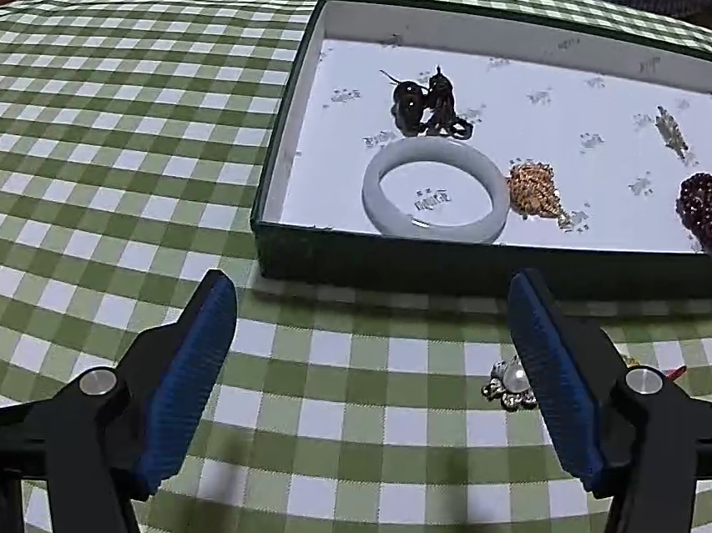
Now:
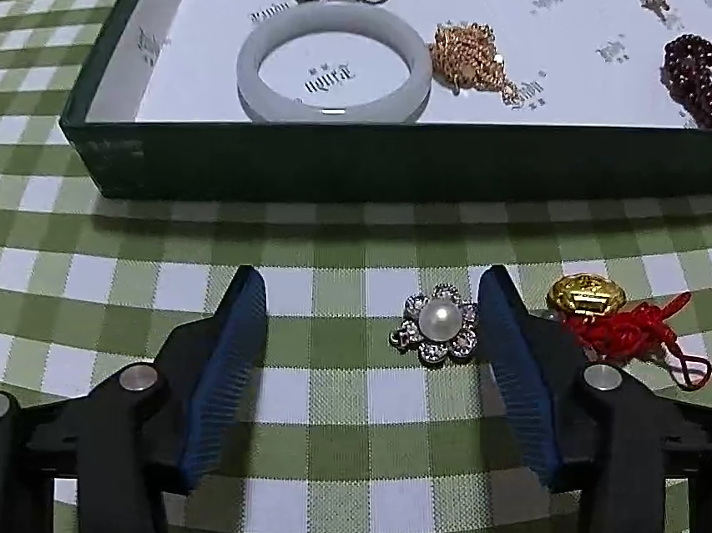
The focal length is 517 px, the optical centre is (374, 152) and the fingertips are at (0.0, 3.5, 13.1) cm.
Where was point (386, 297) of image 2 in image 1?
[478, 362]
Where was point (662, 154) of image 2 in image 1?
[672, 270]
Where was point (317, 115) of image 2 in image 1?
[429, 232]
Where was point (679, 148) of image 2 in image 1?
[685, 265]
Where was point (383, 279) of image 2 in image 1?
[476, 350]
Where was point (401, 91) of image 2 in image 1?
[488, 217]
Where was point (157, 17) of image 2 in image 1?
[292, 134]
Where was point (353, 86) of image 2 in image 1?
[450, 208]
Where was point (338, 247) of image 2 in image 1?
[445, 327]
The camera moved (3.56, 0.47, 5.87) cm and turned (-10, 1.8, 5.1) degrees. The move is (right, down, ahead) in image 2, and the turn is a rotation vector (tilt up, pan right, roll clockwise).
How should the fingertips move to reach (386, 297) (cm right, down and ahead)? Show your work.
In image 1: (478, 362)
Lens distortion: too large to triangulate
Estimated depth ≈ 13.3 cm
Right of the camera ≈ 0.3 cm
Down from the camera ≈ 3.9 cm
Offset = (right, down, depth) - fingertips = (0.3, 3.9, 13.3) - (0.0, 3.5, 13.1) = (0.3, 0.4, 0.2) cm
Would closing now pinch that exact spot? yes
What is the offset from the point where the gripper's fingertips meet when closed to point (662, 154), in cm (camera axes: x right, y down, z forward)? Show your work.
In image 1: (672, 270)
Lens distortion: too large to triangulate
Estimated depth ≈ 14.0 cm
Right of the camera ≈ 8.8 cm
Down from the camera ≈ 0.1 cm
Offset = (right, down, depth) - fingertips = (8.8, 0.1, 14.0) - (0.0, 3.5, 13.1) = (8.8, -3.4, 0.9) cm
Would closing now pinch that exact spot? no
